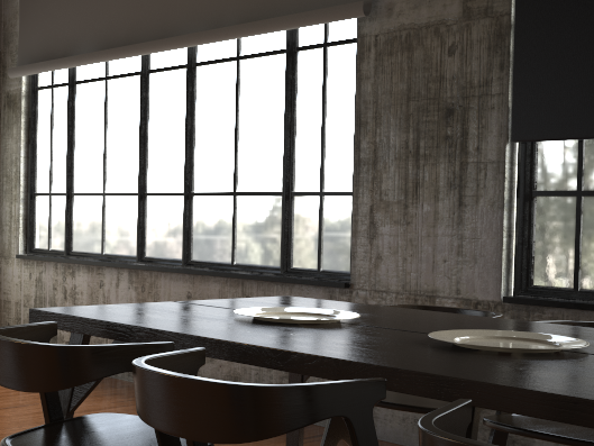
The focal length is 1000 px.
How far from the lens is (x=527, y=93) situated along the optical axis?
5831mm

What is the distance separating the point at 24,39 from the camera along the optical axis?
9.54 m

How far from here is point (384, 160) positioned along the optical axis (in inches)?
256

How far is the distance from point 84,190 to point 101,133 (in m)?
0.57

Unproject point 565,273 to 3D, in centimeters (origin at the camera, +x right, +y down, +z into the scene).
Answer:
(150, 29, 574)

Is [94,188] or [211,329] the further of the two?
[94,188]

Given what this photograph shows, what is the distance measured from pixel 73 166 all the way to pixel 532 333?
20.6ft

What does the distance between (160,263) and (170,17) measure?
200cm

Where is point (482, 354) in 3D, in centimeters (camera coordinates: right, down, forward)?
(59, 42, 322)

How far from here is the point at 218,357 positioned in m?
3.37

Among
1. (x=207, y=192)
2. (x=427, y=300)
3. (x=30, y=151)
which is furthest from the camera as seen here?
(x=30, y=151)

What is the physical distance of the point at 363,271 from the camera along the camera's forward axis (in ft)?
21.7

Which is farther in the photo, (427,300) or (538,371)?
(427,300)

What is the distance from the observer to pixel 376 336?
3620 millimetres

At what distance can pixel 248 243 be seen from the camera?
7.51m

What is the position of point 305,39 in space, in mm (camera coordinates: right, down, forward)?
(59, -1300, 7136)

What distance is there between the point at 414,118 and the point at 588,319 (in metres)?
1.66

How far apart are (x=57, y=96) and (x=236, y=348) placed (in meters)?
6.59

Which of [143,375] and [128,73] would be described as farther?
[128,73]

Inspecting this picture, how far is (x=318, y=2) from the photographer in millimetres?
6849

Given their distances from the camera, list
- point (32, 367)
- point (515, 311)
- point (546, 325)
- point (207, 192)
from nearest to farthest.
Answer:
point (32, 367) → point (546, 325) → point (515, 311) → point (207, 192)

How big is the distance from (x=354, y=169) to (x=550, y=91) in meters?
1.45

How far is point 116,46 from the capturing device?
27.7 feet
